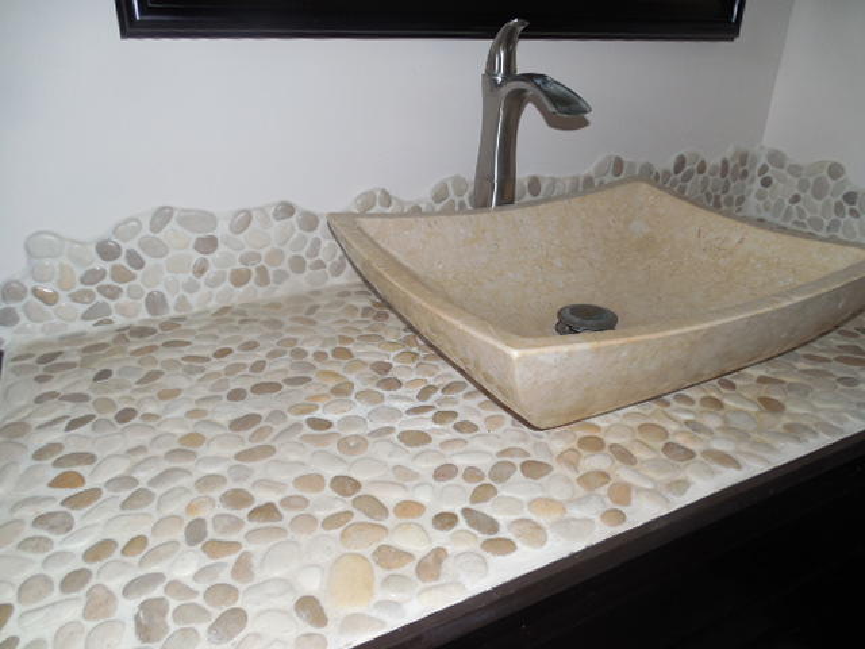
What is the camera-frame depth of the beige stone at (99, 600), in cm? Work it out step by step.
Edge pixels: (99, 584), (99, 620)
Physical size across the line of sight ≈ 2.3 cm
Size in the image = 620 - 584 = 36 px
Focal length ≈ 620 px
Depth = focal length · physical size / size in the image = 620 · 2.3 / 36 = 39.6 cm
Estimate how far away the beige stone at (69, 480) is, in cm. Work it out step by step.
Edge pixels: (49, 483), (85, 482)
Physical size across the line of sight ≈ 2.9 cm
Size in the image = √((85 - 49)² + (483 - 482)²) = 36 px
Depth = focal length · physical size / size in the image = 620 · 2.9 / 36 = 49.9 cm
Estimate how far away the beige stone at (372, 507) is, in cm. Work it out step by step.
Edge pixels: (356, 497), (386, 517)
Physical size across the line of sight ≈ 2.8 cm
Size in the image = √((386 - 356)² + (517 - 497)²) = 36 px
Depth = focal length · physical size / size in the image = 620 · 2.8 / 36 = 48.2 cm
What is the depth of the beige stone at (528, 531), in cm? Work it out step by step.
Edge pixels: (510, 523), (546, 540)
Physical size across the line of sight ≈ 3.0 cm
Size in the image = √((546 - 510)² + (540 - 523)²) = 40 px
Depth = focal length · physical size / size in the image = 620 · 3.0 / 40 = 46.5 cm
